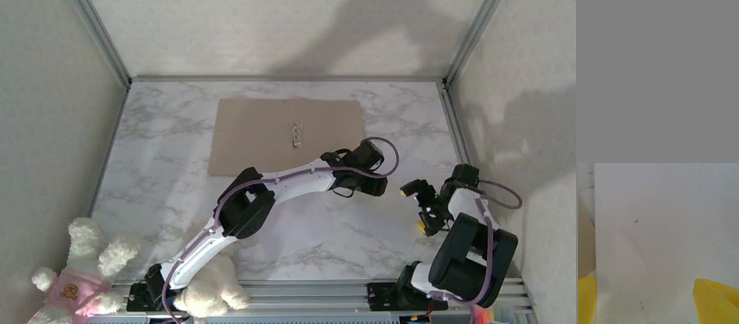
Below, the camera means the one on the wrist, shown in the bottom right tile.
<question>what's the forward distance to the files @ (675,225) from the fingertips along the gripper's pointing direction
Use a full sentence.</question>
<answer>Projected onto the approach axis, the distance from the fingertips to the files @ (675,225) comes to 3.6 centimetres.</answer>
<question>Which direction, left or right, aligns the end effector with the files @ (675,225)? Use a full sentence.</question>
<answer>The side of the gripper that the files @ (675,225) is on is the right.</answer>
